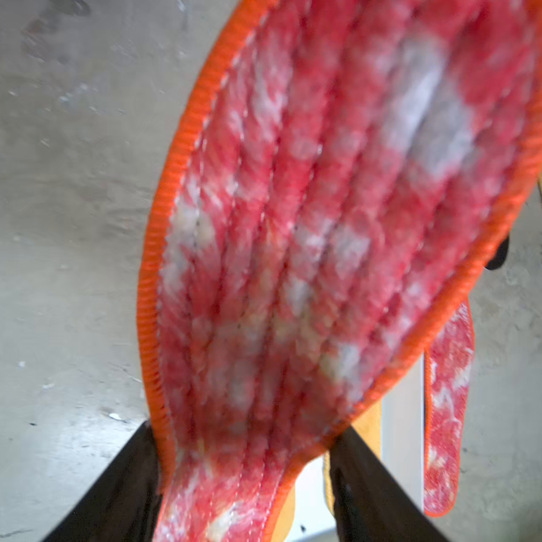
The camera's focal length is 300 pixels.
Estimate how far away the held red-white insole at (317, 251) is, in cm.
6.9
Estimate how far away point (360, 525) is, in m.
0.072
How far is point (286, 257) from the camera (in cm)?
7.3
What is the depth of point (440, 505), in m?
0.322
